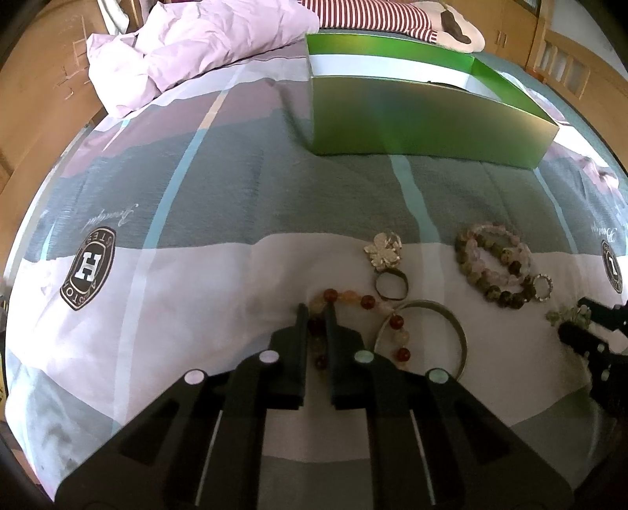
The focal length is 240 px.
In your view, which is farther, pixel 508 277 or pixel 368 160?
pixel 368 160

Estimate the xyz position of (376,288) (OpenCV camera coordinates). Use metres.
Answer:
(0.035, 0.023, 0.132)

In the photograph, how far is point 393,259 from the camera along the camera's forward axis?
139mm

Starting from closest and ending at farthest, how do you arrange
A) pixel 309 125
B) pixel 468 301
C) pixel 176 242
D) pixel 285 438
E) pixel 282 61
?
pixel 285 438, pixel 468 301, pixel 176 242, pixel 309 125, pixel 282 61

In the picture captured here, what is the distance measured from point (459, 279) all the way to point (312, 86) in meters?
0.16

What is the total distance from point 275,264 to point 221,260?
3.6 centimetres

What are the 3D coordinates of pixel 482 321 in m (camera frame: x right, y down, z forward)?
(0.104, 0.045, 0.118)

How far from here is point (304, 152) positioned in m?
0.19

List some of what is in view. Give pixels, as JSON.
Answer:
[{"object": "small sparkly ring", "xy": [543, 288]}, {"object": "silver bangle", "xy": [451, 325]}, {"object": "gold flower ring", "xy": [382, 251]}, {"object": "crumpled lilac quilt", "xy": [204, 42]}]

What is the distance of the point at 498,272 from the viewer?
133 millimetres

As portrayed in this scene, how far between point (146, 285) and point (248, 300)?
7.8 cm

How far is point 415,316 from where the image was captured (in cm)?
12.3

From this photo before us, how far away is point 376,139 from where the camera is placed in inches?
6.91

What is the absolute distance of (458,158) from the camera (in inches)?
7.47

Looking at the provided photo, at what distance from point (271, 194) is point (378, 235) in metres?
0.08

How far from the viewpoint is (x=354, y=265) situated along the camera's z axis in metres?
0.14

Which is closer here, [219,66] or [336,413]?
[336,413]

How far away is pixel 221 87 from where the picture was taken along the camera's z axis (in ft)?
0.96
